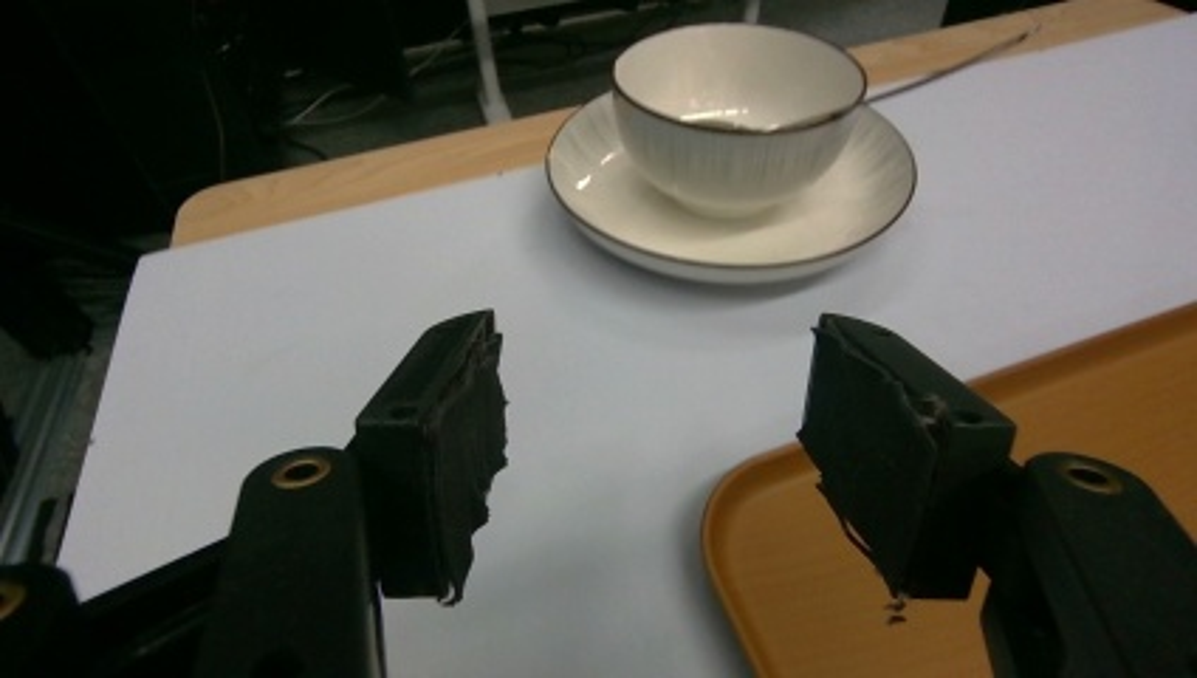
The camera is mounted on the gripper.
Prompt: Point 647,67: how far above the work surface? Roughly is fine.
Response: around 63 mm

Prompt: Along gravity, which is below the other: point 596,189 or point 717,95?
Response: point 596,189

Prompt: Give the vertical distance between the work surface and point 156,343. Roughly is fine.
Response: around 0 mm

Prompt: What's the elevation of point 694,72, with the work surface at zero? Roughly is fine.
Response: around 54 mm

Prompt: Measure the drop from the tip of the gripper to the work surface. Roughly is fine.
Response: around 112 mm

